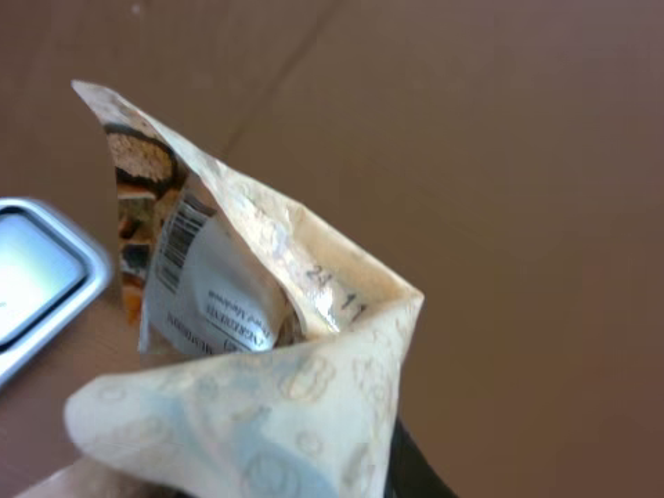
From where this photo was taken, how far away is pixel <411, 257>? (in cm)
~34.2 centimetres
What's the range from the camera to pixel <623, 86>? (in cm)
~27.0 centimetres
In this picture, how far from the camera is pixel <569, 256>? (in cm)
~32.6 centimetres
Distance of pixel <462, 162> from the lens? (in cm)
~30.4 centimetres
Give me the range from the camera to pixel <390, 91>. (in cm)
~28.9 centimetres
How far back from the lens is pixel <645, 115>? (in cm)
~27.5 centimetres
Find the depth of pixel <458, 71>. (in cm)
~27.7 centimetres
